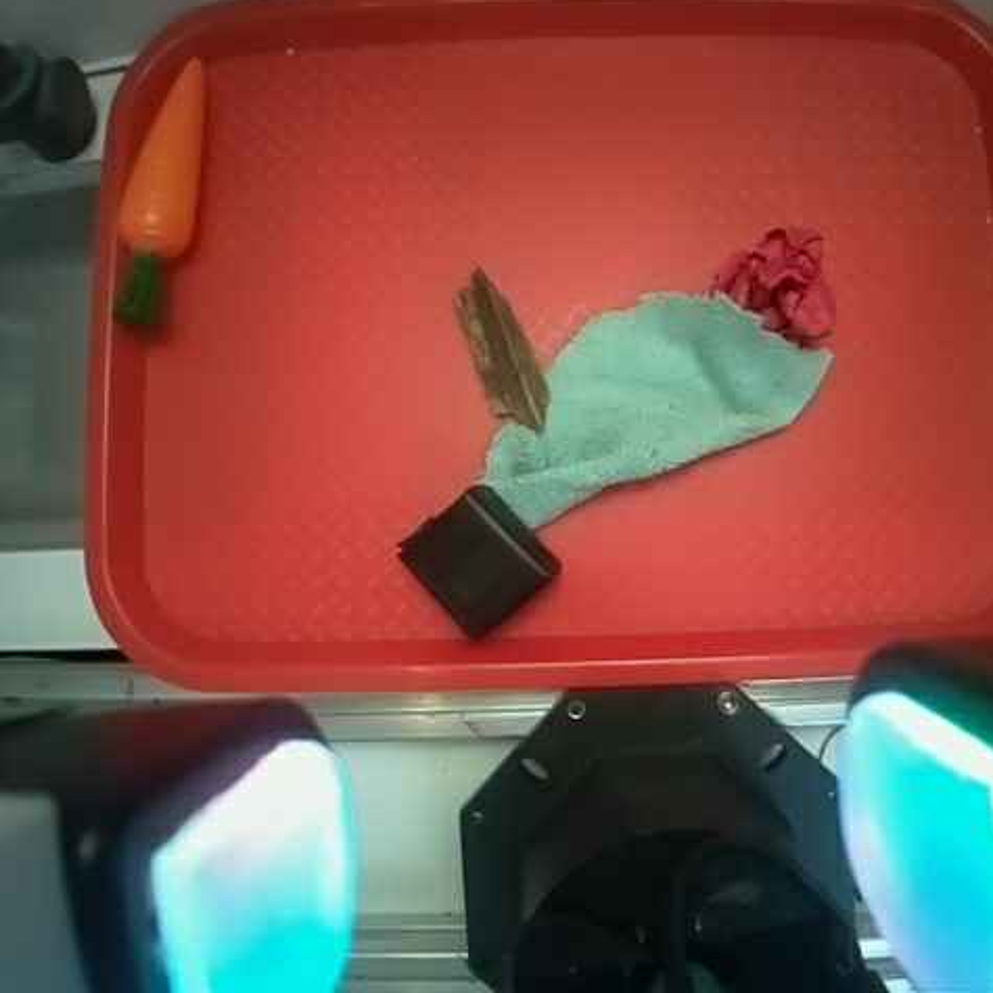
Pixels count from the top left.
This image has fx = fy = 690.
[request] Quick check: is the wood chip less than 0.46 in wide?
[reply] Nope
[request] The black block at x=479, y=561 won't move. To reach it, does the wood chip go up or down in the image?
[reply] down
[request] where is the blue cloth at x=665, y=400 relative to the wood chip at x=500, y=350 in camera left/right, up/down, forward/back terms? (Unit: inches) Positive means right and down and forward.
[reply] (+2.7, +0.8, +0.1)
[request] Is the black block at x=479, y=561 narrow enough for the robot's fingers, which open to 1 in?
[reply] Nope
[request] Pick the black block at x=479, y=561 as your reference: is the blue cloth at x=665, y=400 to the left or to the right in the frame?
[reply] right
